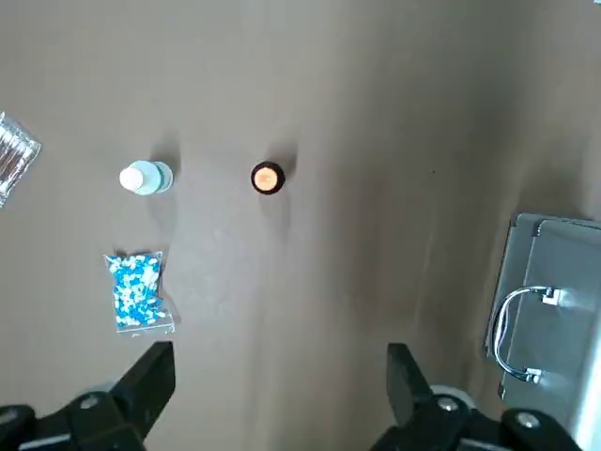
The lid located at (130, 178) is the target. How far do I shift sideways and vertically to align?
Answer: left 212 millimeters; up 78 millimeters
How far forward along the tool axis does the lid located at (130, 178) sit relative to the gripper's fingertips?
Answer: 306 millimeters
